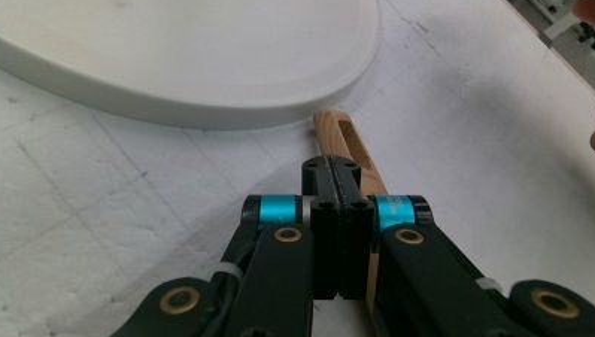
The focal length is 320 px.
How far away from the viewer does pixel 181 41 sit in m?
0.11

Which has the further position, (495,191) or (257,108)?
(495,191)

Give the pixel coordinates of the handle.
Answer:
(345,133)

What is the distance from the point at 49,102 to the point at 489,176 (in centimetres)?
20.0

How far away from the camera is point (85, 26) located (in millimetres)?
98

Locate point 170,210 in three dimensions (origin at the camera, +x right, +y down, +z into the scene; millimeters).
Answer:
(-38, 13, 96)

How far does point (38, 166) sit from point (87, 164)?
0.01 m

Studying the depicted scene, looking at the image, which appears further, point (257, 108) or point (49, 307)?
point (257, 108)

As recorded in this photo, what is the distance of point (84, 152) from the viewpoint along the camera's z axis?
0.305 ft

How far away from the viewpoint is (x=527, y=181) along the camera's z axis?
0.20 metres

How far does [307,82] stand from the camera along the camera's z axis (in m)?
0.13

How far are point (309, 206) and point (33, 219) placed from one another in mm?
70

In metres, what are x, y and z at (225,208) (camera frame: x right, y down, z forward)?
(-0.023, 0.013, 0.104)

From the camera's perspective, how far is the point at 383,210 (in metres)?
0.08

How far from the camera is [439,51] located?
0.22 meters

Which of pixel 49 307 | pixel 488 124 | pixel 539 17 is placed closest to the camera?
pixel 49 307

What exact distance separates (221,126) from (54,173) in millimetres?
51

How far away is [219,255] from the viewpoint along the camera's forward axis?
9.7 centimetres
